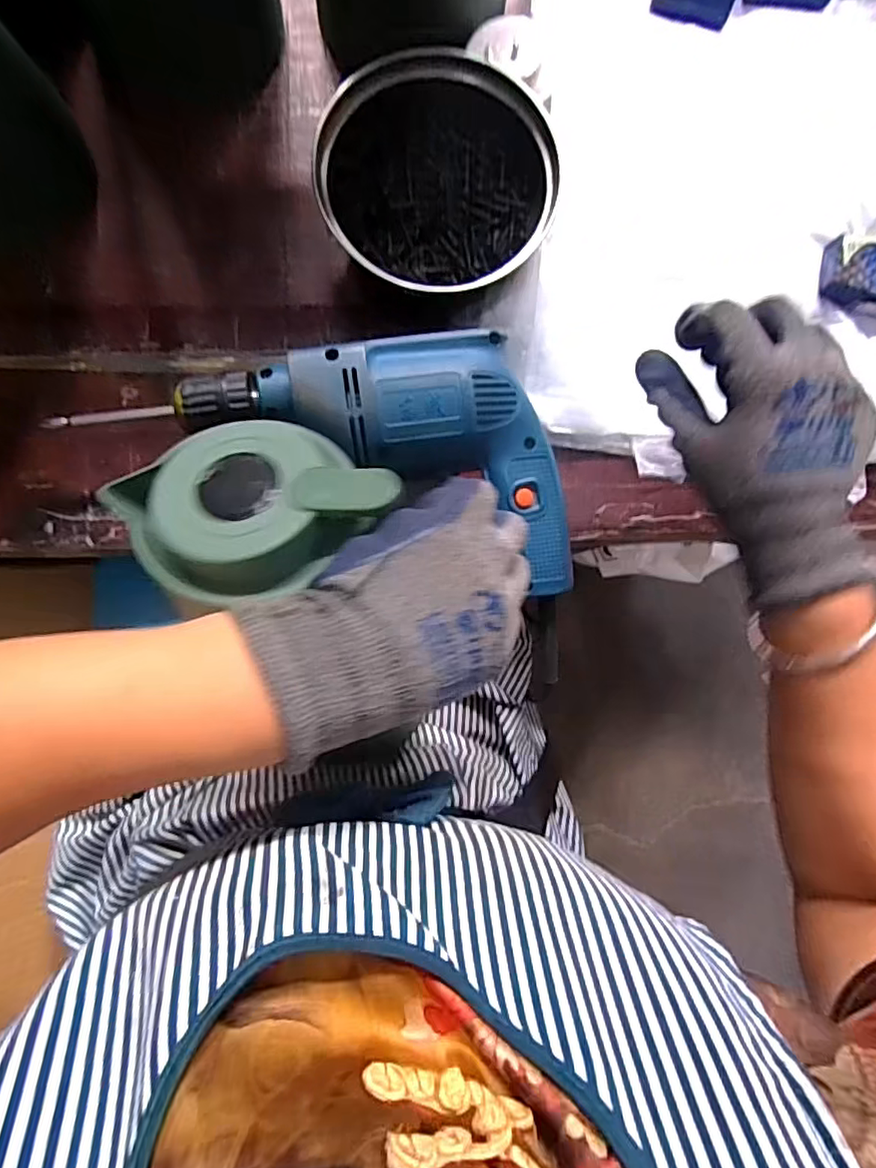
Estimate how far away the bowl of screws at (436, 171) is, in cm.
39.7
